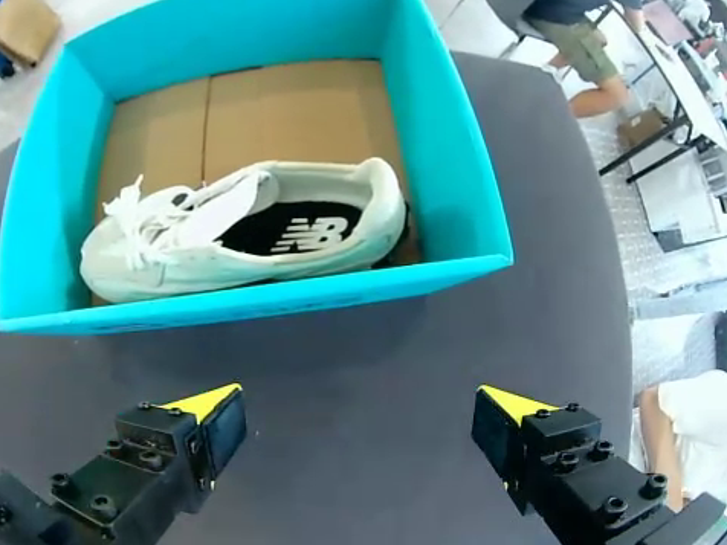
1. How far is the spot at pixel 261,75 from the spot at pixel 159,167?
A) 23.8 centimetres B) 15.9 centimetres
B
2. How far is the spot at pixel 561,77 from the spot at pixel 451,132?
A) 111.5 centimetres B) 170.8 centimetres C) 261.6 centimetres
B
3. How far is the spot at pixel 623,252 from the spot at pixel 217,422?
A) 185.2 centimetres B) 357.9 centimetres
A
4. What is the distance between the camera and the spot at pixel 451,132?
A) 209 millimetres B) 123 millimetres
A
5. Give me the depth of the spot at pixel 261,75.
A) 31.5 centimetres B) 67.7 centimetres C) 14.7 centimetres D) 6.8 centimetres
A
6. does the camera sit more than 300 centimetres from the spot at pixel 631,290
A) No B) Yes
A
